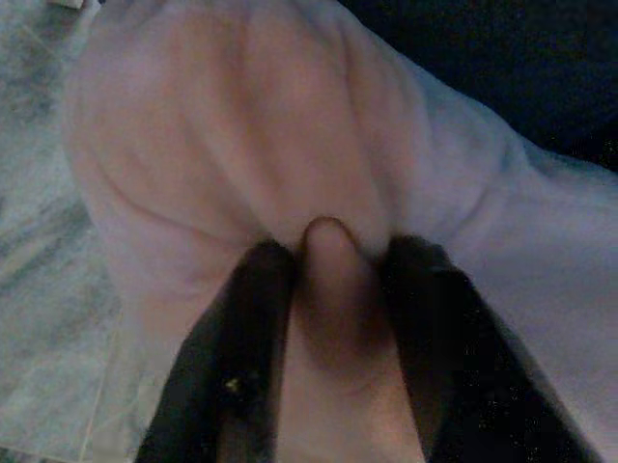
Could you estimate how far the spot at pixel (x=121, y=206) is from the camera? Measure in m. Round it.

0.11 meters

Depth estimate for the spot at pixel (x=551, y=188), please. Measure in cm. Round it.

10 centimeters

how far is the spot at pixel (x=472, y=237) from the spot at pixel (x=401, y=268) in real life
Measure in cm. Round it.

4 centimeters

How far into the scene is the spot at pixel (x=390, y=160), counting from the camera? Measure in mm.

88 millimeters

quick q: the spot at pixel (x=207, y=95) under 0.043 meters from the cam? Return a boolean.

false

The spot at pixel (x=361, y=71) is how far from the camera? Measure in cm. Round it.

8 centimeters

